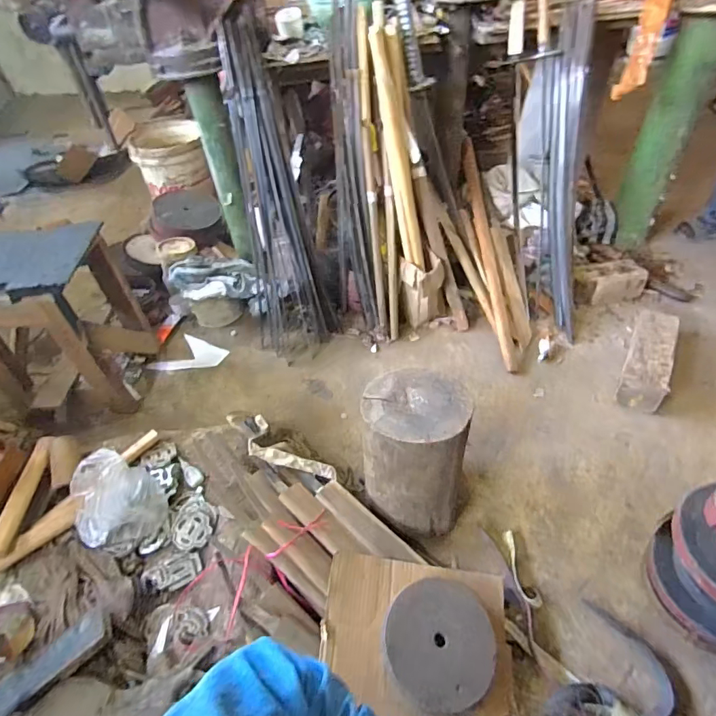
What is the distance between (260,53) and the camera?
1.118m

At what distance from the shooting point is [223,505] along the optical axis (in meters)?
0.912

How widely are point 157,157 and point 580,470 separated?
1.834 m

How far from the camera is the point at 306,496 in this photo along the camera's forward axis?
927mm

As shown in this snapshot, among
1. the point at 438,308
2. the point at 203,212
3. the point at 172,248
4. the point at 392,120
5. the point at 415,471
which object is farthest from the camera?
the point at 203,212

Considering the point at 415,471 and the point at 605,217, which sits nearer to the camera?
the point at 415,471

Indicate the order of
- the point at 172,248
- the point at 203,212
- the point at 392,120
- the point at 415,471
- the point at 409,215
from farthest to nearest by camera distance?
the point at 203,212 > the point at 172,248 > the point at 409,215 > the point at 392,120 > the point at 415,471

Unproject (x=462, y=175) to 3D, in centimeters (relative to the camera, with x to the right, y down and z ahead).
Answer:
(34.2, -59.4, 151.3)

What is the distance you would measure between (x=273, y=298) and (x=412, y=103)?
2.193 feet

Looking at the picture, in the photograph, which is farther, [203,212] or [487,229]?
[203,212]

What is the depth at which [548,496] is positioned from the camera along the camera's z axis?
1042mm

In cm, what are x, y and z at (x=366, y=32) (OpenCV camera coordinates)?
(2.0, -78.6, 112.7)

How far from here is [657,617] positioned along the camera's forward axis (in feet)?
2.801

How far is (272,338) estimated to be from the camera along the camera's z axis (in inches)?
57.03

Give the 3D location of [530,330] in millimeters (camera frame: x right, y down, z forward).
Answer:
(516, -81, 1383)

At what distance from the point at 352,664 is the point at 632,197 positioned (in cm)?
163.0

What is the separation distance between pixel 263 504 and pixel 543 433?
2.335 ft

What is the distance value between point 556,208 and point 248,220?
0.875 m

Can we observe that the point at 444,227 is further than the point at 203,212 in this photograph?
No

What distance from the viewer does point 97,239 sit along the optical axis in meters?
1.190

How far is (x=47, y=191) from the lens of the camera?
2.378 metres

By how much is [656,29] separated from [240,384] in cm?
142.6

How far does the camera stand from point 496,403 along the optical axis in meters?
1.217
